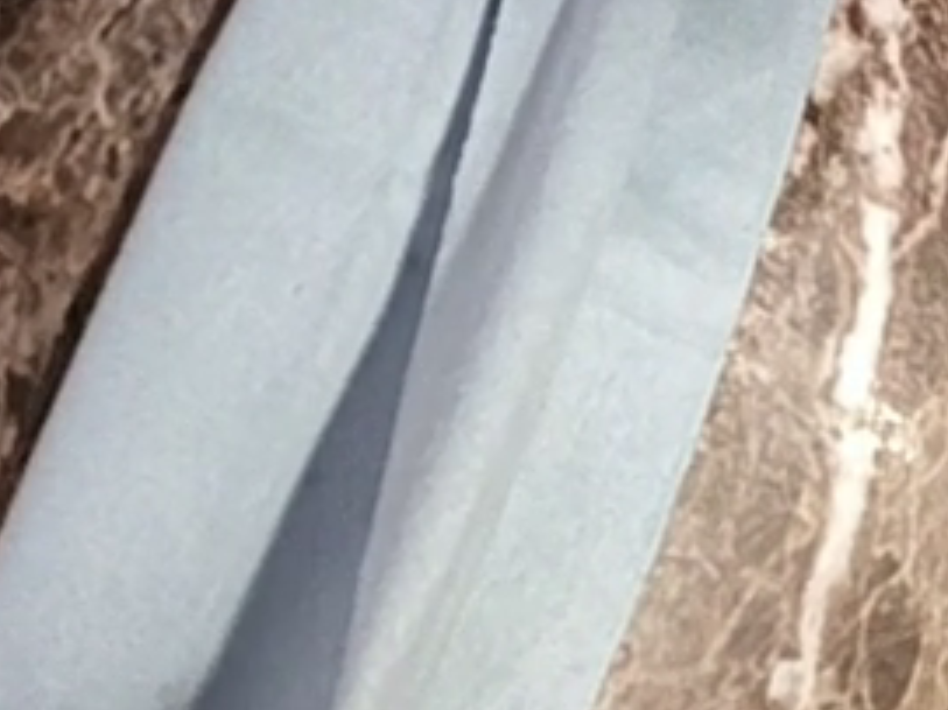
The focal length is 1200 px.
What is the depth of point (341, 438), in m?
0.116
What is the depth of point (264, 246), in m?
0.119
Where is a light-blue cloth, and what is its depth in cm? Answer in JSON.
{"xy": [376, 428], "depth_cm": 11.7}
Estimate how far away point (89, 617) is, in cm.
11.0
